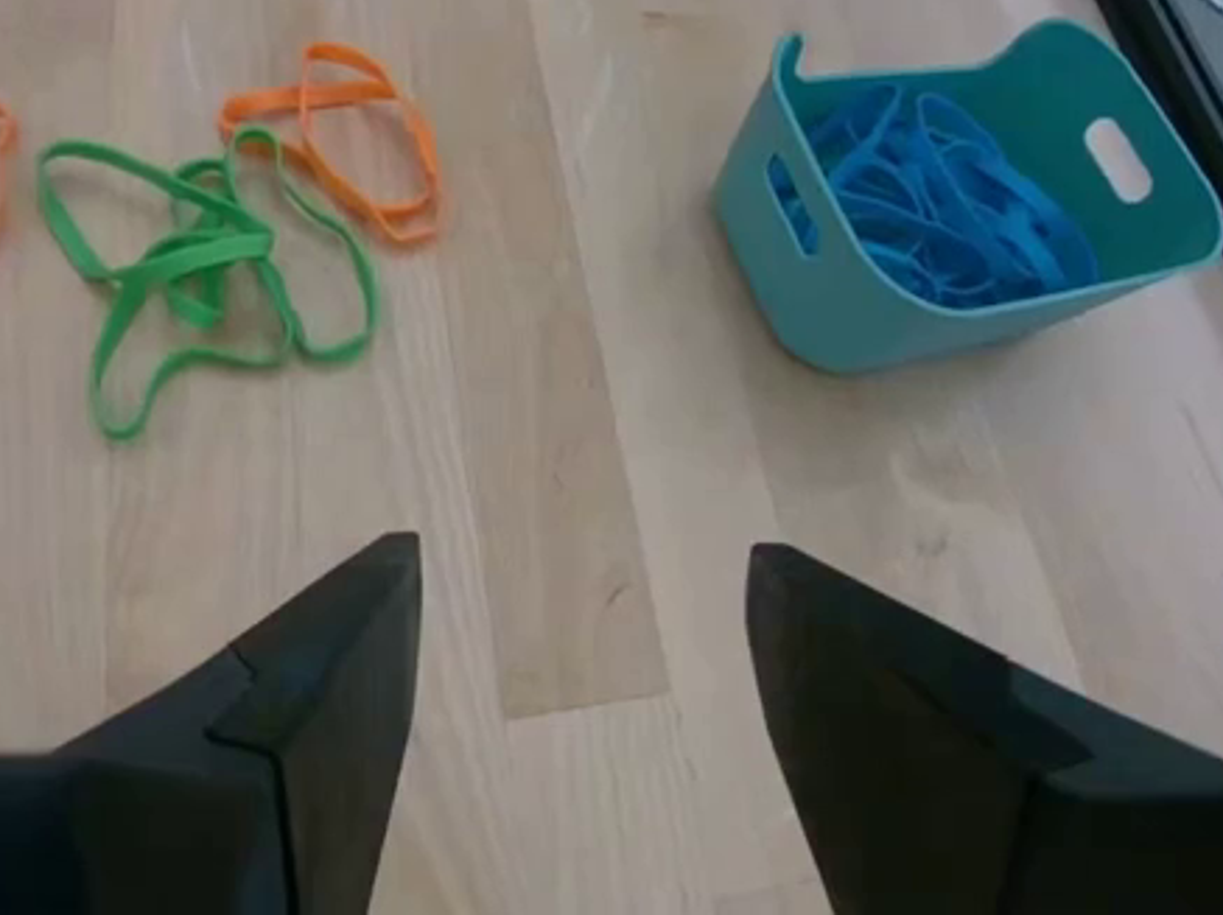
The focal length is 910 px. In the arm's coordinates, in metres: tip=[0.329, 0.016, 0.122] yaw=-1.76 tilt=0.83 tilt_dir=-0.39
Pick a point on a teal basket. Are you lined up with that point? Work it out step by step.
Teal basket: at (966, 200)
Spot straight below the gripper: (434, 714)
Offset right in the image ≈ 0.168 m
Offset up in the image ≈ 0.167 m
Image right, in the arm's axes = (cos(yaw), sin(yaw)) = (cos(-1.76), sin(-1.76)) = (-0.188, -0.982)
Image up, in the arm's axes = (-sin(yaw), cos(yaw)) = (0.982, -0.188)
Move = offset right * image right + offset up * image up = 0.168 * (-0.188, -0.982) + 0.167 * (0.982, -0.188) = (0.132, -0.196) m
Target = tip + move = (0.329, 0.016) + (0.132, -0.196) = (0.461, -0.180) m
Length of the move = sqrt(0.132^2 + (-0.196)^2) = 0.236 m
Lined up (within 0.02 m)? 0.236 >= 0.02, so no
